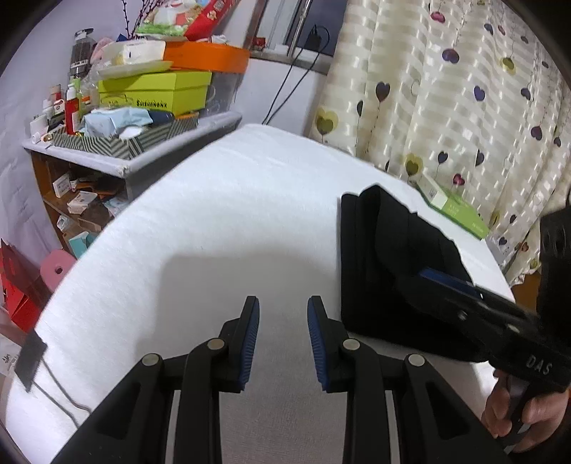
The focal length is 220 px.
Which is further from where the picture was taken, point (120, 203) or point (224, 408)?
point (120, 203)

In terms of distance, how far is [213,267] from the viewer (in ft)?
0.539

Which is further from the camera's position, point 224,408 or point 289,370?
point 289,370

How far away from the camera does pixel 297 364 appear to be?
128 millimetres

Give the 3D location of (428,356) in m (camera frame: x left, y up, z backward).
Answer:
(-0.136, -0.103, -0.151)

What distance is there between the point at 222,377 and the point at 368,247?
17.6 centimetres

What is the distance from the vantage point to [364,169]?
0.447 meters

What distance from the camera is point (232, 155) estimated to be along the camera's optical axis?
0.310 m

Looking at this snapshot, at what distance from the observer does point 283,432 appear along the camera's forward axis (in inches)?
3.71

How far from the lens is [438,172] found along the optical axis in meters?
0.527

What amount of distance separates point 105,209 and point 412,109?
912 millimetres

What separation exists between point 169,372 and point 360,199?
10.20 inches

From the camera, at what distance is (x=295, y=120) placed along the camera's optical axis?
591 mm

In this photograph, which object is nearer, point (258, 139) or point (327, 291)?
point (327, 291)

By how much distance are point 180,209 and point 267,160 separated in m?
0.179

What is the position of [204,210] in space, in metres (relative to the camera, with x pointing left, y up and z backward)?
(0.077, 0.035, -0.206)

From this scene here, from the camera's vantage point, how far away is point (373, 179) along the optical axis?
417 mm

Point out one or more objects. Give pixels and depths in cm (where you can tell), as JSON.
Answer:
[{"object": "yellow-green box", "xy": [157, 91], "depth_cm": 29.8}, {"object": "orange box", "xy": [211, 57]}, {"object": "white padded desk", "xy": [221, 228], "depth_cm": 19.6}]
